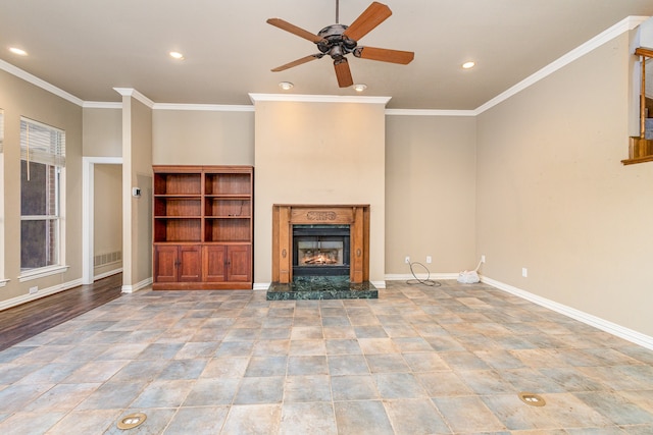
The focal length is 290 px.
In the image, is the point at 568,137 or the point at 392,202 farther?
the point at 392,202

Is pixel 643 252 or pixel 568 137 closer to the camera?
pixel 643 252

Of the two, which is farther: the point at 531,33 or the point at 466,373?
the point at 531,33

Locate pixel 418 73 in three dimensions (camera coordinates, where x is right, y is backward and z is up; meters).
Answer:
(1.26, -3.96, 1.97)

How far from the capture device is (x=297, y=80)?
4.16m

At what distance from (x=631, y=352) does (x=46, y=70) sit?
24.4 feet

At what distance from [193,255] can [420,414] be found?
412cm

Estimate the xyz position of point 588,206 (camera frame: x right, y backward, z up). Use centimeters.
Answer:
(300, -332, 13)

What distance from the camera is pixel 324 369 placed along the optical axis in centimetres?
238

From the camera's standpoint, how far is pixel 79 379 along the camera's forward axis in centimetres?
223

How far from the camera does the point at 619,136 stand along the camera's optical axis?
2998 mm

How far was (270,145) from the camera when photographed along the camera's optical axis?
479cm

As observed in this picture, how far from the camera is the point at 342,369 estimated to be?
2.38m

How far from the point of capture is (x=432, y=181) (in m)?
5.46

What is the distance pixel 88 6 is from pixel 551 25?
14.8 feet

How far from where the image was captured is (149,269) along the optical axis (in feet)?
16.9

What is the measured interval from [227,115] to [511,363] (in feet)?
17.5

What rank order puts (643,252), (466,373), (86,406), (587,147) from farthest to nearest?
1. (587,147)
2. (643,252)
3. (466,373)
4. (86,406)

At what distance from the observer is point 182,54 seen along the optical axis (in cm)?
350

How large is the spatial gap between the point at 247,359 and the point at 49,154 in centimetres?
461

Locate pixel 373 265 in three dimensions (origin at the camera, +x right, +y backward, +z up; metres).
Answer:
(0.80, -4.91, -0.81)

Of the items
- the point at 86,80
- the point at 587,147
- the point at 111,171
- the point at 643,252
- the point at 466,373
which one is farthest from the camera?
the point at 111,171

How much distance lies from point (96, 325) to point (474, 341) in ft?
13.4
